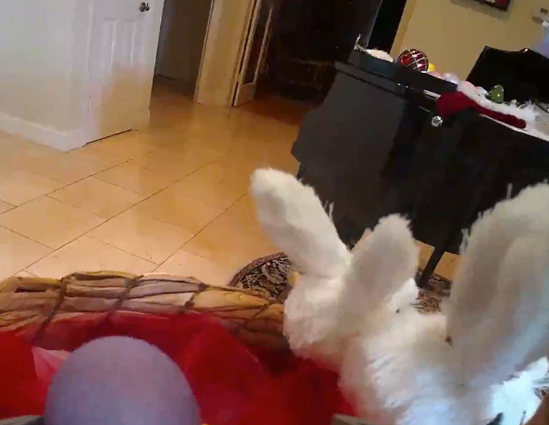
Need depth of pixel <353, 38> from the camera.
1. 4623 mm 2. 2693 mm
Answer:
1.
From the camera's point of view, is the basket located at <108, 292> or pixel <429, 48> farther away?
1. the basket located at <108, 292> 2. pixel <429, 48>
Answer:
2.
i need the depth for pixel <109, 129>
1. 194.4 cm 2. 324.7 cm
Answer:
2.
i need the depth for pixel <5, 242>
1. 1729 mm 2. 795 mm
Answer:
1.
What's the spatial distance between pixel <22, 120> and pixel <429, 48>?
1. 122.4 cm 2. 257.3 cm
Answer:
2.
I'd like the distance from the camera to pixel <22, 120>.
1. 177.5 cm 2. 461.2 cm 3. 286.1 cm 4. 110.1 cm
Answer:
3.
